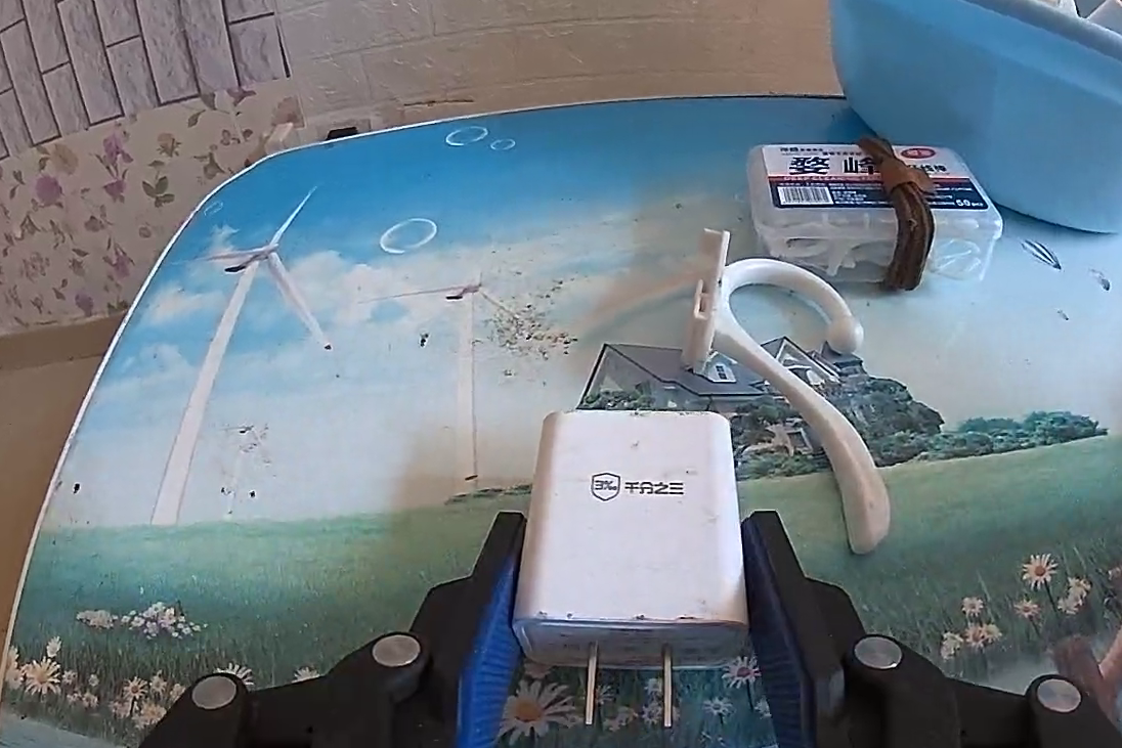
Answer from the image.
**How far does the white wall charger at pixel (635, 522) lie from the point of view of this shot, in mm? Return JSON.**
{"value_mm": 107}

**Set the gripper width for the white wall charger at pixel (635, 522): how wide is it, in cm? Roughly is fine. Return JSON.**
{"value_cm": 4}

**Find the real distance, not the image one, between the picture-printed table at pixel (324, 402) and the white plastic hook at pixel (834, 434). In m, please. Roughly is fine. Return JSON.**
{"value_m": 0.13}

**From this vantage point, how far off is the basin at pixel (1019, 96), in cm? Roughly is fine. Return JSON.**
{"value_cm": 18}

